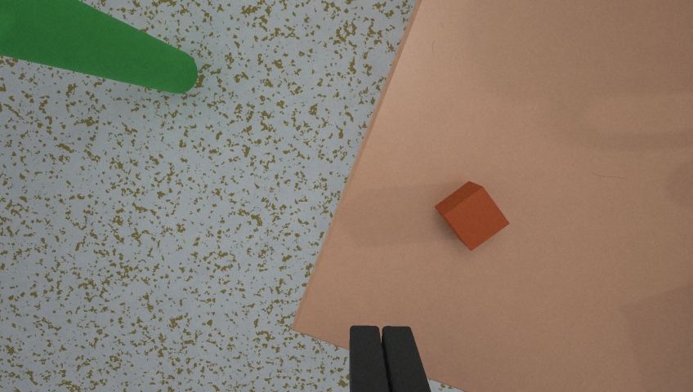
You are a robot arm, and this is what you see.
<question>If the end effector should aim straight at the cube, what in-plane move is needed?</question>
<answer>5.9 centimeters right; 2.5 centimeters up.</answer>
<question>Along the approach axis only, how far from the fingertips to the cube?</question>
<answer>9.3 centimeters.</answer>
